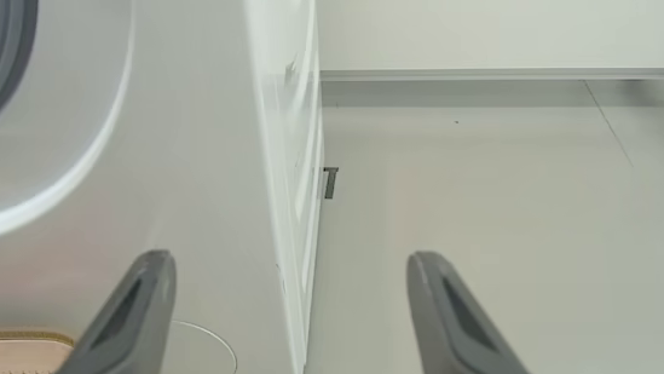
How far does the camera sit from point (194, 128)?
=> approx. 15.0 in
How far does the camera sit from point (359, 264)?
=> approx. 29.7 in
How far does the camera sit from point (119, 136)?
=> approx. 15.0 in
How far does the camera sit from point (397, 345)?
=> approx. 25.3 in
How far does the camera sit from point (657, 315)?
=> approx. 26.6 in
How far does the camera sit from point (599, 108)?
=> approx. 42.3 in
